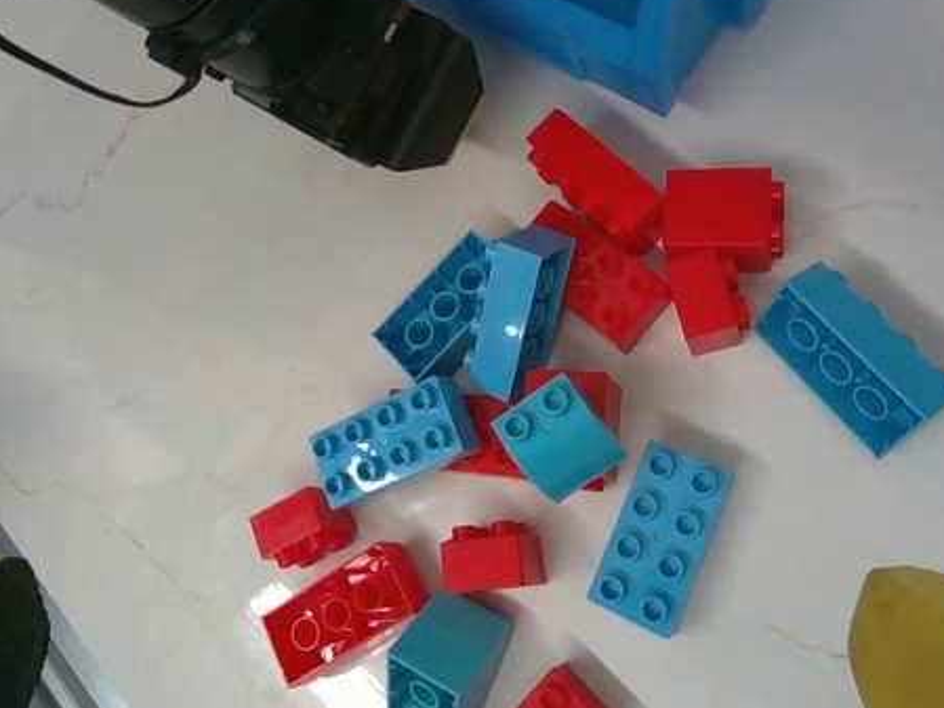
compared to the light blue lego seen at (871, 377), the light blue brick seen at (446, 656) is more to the left in this shot.
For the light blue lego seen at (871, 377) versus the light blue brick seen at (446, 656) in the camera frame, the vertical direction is up.
